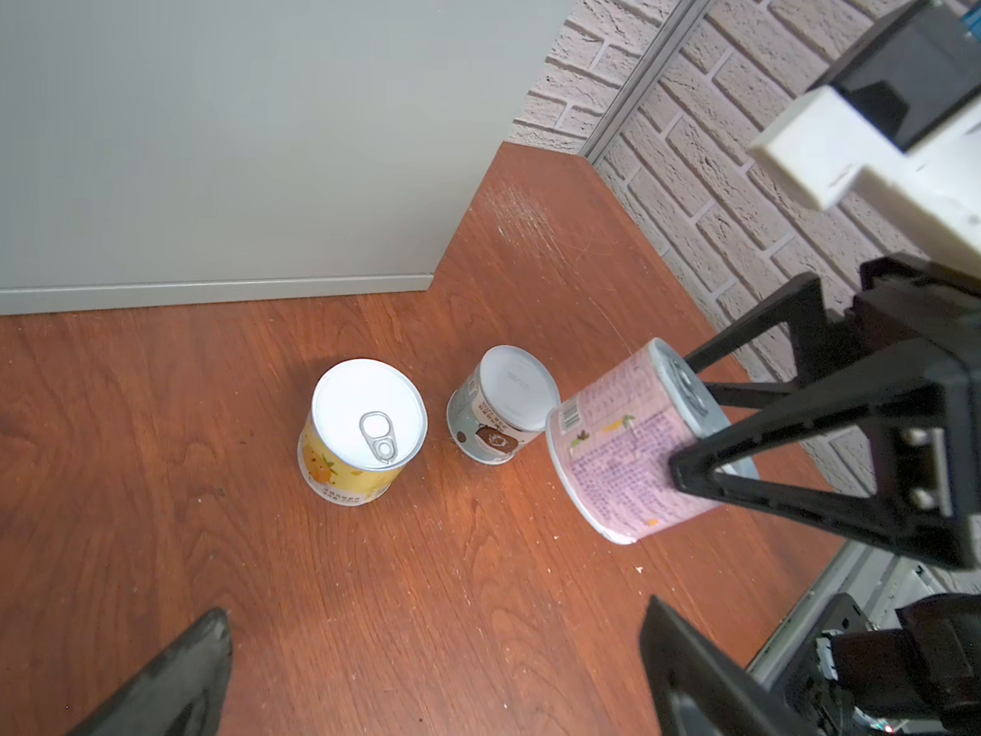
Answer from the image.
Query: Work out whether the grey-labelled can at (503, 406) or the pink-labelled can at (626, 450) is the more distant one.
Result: grey-labelled can
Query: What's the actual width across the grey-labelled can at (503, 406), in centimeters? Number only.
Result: 6.8
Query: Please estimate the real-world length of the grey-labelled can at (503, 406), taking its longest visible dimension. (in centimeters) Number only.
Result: 9.7
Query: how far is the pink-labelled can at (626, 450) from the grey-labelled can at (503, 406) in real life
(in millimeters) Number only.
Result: 141
